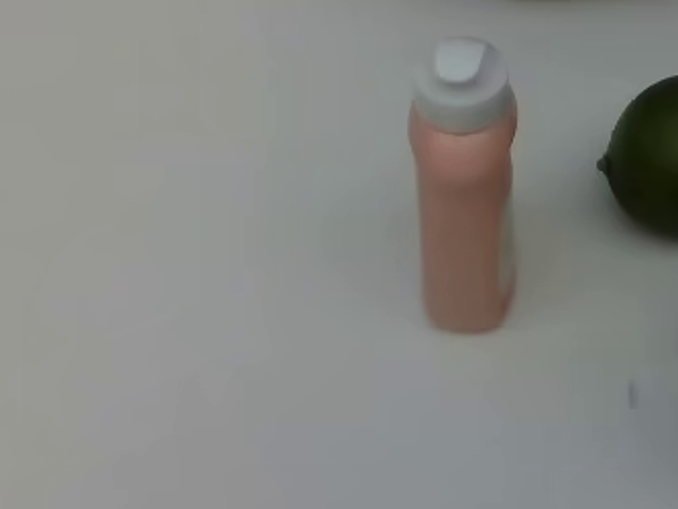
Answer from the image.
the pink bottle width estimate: 0.029 m.
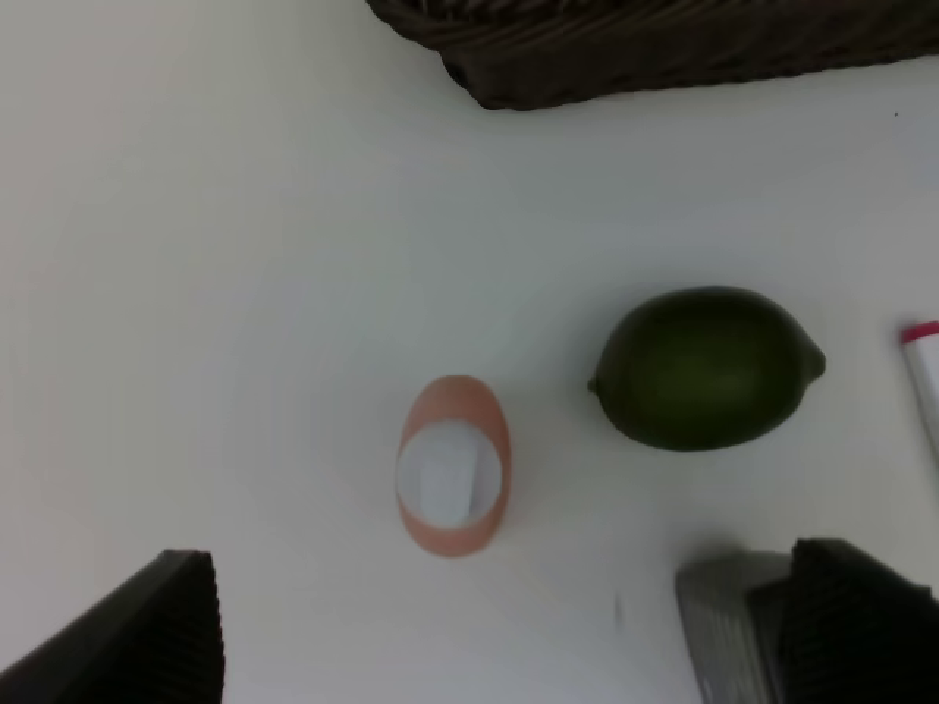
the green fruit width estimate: 0.068 m.
